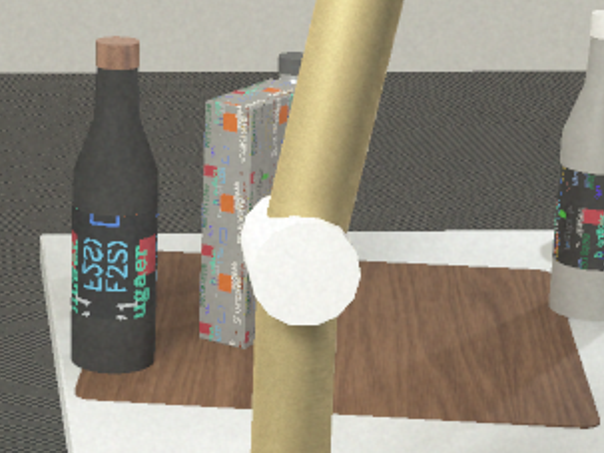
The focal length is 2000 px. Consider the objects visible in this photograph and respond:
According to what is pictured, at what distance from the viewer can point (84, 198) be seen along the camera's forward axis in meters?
1.366

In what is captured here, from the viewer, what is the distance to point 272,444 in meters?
1.061

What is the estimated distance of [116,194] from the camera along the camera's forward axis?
1358mm

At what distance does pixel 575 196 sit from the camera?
1531mm

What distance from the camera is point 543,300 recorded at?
159.3 cm

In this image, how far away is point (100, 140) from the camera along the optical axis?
1.359 metres

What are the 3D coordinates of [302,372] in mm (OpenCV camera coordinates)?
(0, 75, 1047)

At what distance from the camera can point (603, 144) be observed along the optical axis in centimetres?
151.2

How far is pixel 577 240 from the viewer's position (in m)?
1.538

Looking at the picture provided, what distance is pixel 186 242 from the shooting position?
1701 mm
